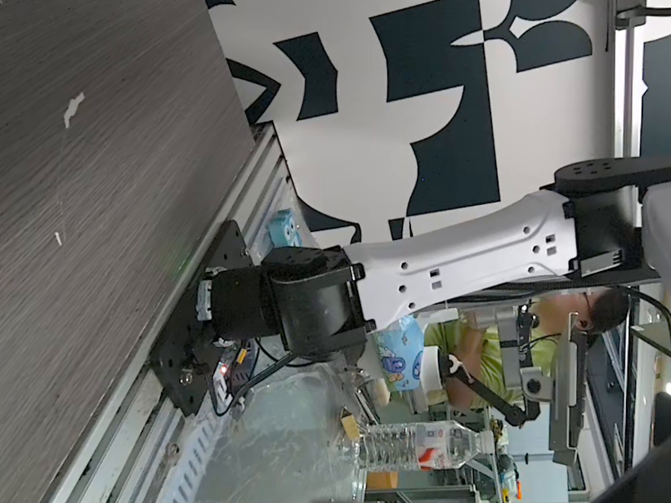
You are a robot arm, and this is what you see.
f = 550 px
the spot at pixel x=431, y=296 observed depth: 0.463 m.
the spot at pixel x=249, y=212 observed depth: 0.649 m.
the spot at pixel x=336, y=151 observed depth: 0.761 m.
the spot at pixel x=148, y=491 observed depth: 0.395 m.
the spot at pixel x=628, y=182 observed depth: 0.440 m.
